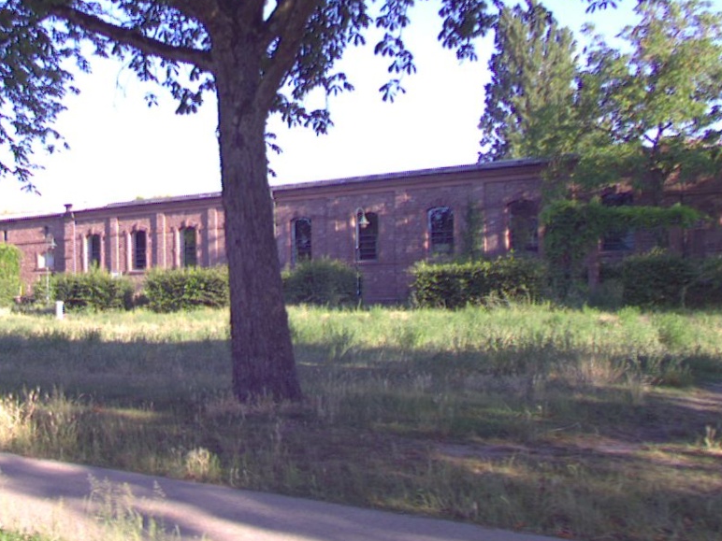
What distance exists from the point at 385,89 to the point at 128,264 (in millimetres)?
51464

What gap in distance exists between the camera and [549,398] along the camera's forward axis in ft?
32.7

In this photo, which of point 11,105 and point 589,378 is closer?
point 589,378

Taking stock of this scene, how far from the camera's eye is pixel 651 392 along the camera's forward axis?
10431mm

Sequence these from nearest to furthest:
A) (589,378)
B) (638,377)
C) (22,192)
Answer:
1. (589,378)
2. (638,377)
3. (22,192)

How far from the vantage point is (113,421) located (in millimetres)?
8355

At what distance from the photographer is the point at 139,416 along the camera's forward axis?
28.4 ft

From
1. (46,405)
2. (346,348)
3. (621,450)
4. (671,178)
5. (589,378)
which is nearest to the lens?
(621,450)

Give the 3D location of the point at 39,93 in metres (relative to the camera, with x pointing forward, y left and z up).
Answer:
(17.55, 6.26, 3.39)

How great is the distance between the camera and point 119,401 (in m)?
9.60

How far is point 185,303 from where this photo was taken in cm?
3939

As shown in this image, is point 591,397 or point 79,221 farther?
point 79,221

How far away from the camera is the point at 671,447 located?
7.35 m

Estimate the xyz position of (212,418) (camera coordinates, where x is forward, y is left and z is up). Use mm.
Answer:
(8397, 1345, -1312)

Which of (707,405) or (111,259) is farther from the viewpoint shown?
(111,259)

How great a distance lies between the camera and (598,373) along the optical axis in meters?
11.4

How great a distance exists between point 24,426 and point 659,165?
115ft

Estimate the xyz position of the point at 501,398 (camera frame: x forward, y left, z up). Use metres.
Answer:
(9.92, -1.36, -1.26)

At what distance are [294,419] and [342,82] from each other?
6189 mm

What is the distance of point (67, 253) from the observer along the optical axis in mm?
63121

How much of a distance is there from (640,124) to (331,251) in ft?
55.9

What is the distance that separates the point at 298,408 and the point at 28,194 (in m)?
10.6

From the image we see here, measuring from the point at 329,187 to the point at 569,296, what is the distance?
20.4m
